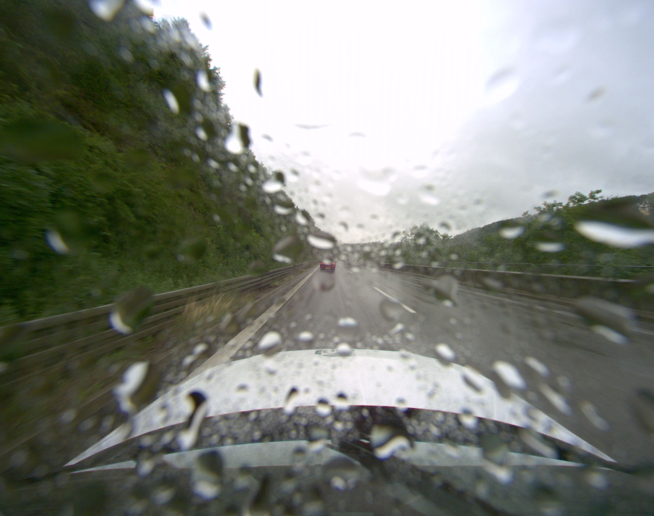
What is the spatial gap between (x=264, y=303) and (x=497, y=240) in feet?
71.7

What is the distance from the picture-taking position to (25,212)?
3.60 metres

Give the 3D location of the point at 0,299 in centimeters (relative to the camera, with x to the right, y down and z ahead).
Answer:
(-479, 62, 354)

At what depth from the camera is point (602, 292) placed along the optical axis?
7.06 meters

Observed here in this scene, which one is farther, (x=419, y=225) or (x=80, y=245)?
(x=419, y=225)

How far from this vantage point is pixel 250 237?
51.3 ft

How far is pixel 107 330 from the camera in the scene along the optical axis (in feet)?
11.3

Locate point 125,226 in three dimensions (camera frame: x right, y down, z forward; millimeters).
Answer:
(-6106, -877, 7233)

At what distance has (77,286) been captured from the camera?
14.6ft

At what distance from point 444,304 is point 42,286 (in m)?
9.18

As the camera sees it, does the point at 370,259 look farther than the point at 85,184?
Yes

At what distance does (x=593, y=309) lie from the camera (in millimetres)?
6704

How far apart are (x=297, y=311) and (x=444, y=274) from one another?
43.4ft

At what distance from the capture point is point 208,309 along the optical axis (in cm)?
555

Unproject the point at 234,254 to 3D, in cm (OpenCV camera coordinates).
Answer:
(-567, -14, 1422)

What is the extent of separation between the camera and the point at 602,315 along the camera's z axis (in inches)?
242

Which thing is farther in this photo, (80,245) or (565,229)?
(565,229)

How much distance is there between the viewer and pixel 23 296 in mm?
3799

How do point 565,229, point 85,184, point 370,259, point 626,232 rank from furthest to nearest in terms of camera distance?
point 370,259 > point 626,232 > point 565,229 > point 85,184

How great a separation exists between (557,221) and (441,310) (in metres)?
14.5

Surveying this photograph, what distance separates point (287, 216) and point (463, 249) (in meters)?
36.2

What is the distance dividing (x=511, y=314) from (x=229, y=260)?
12799 mm

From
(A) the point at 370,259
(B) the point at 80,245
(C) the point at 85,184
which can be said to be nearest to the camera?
(B) the point at 80,245
